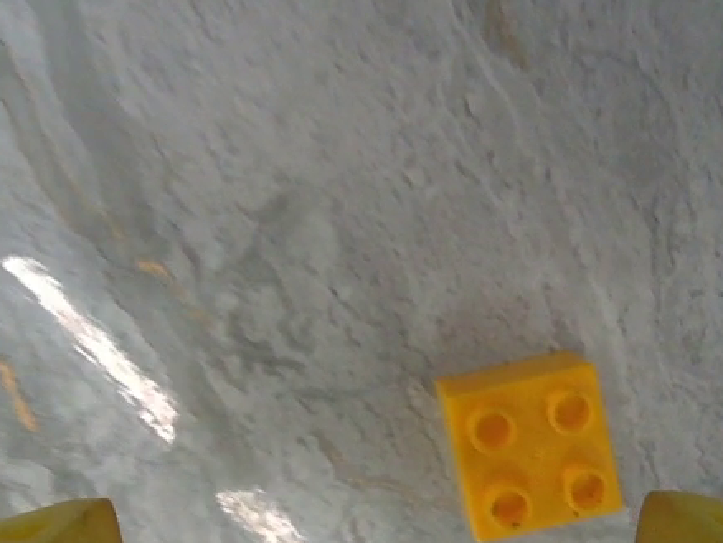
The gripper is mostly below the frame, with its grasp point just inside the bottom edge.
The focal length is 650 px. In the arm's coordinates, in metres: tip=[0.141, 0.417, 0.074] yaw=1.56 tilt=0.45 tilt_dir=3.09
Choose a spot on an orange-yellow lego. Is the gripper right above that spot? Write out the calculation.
Orange-yellow lego: at (527, 420)
Spot straight below the gripper: (375, 440)
Gap right in the image ≈ 0.031 m
Gap up in the image ≈ 0.007 m
Image right, in the arm's axes = (cos(yaw), sin(yaw)) = (cos(1.56), sin(1.56)) = (0.011, 1.000)
Image up, in the arm's axes = (-sin(yaw), cos(yaw)) = (-1.000, 0.011)
Move = gap right × image right + gap up × image up = 0.031 × (0.011, 1.000) + 0.007 × (-1.000, 0.011) = (-0.007, 0.031) m
Target = tip + move = (0.141, 0.417) + (-0.007, 0.031) = (0.134, 0.448) m
Length of the move = √((-0.007)² + 0.031²) = 0.032 m
Lined up (within 0.02 m)? 0.032 ≥ 0.02, so no
